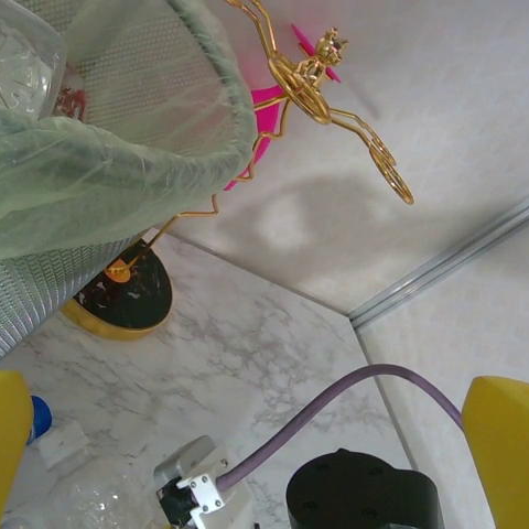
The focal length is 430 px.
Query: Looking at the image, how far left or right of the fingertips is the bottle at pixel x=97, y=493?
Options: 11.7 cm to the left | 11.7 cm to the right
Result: 11.7 cm to the left
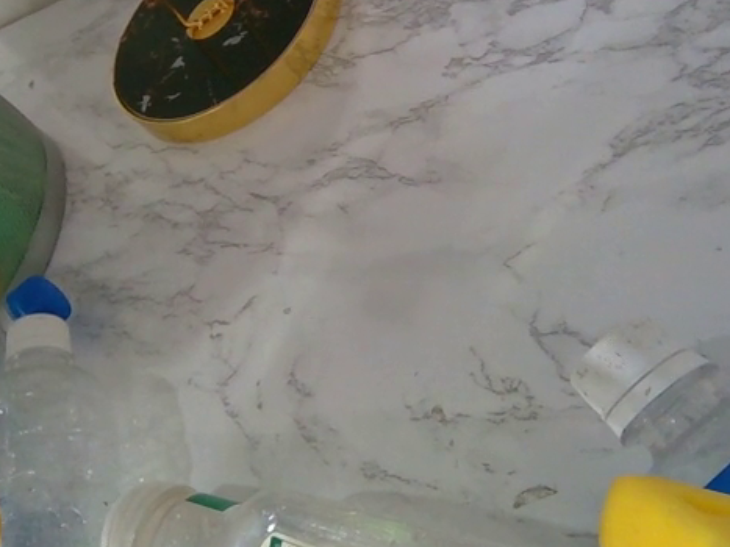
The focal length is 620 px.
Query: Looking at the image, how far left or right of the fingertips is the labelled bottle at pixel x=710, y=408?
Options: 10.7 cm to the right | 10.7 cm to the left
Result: 10.7 cm to the right
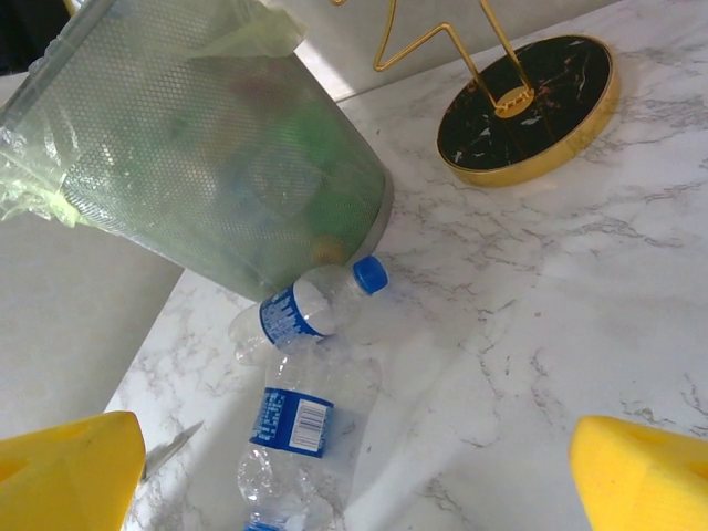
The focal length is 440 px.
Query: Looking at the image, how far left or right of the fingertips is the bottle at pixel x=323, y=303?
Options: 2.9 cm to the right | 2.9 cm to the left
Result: 2.9 cm to the left
